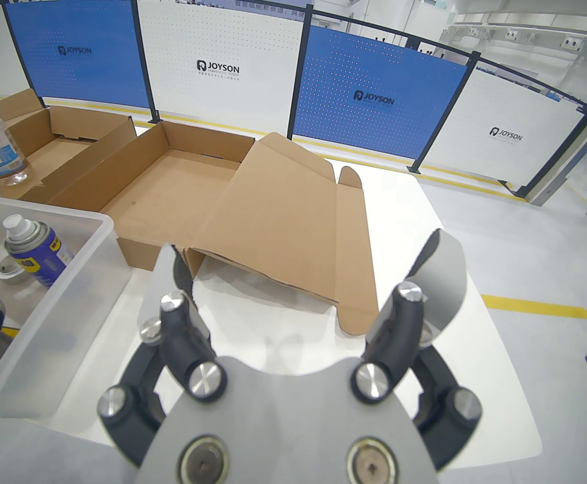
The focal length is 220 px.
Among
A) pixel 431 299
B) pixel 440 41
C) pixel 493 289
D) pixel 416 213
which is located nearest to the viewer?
pixel 431 299

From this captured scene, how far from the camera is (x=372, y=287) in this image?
333 millimetres

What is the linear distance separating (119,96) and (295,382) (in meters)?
3.25

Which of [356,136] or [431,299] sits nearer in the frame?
[431,299]

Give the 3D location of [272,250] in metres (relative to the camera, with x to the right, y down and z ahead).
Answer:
(-0.028, 0.024, 0.297)

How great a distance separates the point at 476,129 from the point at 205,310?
283.6 cm

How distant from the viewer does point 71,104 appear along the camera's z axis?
2308 millimetres

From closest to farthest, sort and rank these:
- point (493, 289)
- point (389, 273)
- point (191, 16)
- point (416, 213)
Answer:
point (389, 273) < point (416, 213) < point (493, 289) < point (191, 16)

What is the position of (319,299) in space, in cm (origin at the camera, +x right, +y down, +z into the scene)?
(3.7, 9.4, 30.9)

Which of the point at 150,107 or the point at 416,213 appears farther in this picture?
the point at 150,107

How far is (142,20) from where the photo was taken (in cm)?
173.6

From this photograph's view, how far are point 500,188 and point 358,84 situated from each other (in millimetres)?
2040

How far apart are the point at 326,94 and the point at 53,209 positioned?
2327 millimetres

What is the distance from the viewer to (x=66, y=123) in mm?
456

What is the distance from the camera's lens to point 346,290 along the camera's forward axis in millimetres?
320

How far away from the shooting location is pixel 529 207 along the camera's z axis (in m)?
2.24

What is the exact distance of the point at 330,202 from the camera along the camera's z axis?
44.1 cm

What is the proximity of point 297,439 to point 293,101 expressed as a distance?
248.4 centimetres

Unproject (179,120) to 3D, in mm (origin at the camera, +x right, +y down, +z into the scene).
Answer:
(-1262, -1255, 2385)

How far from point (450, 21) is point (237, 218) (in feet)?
10.39

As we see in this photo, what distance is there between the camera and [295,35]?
176.9cm

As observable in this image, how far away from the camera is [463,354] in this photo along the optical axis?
0.931 feet

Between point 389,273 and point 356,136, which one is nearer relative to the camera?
point 389,273
